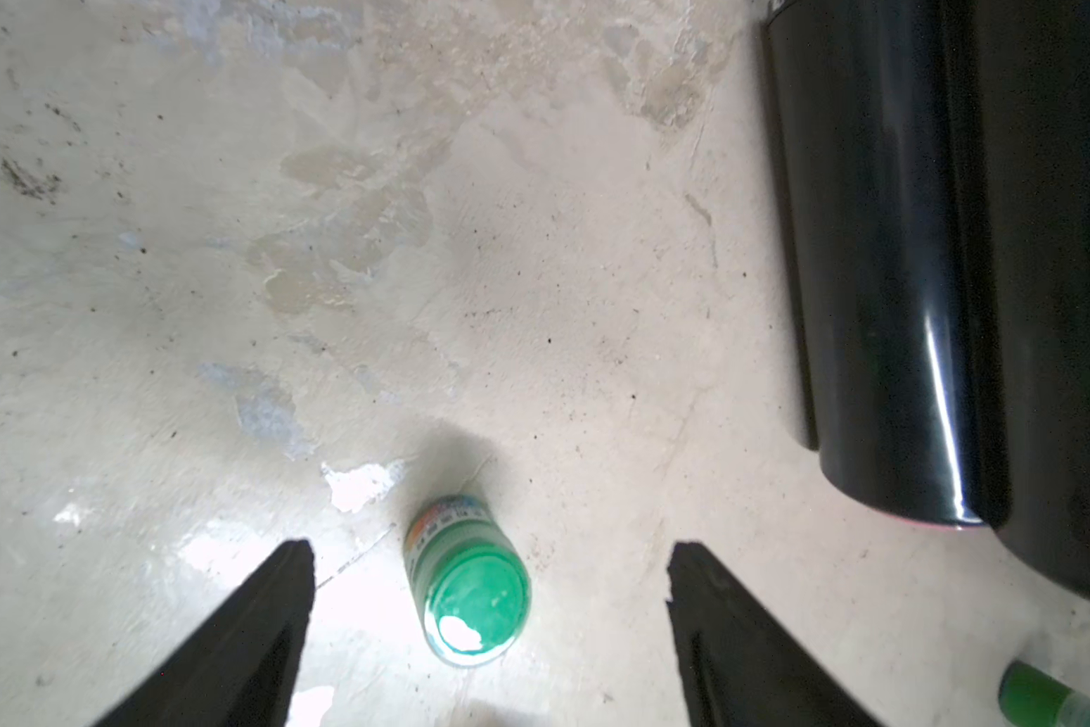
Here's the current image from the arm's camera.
teleop here, will the green-lidded jar seen at (x=464, y=566) fit between the pads at 0.8in open? no
Camera-to-green-lidded jar seen at (x=464, y=566) range? No need to be exact. Reply in plain English. 5in or so.
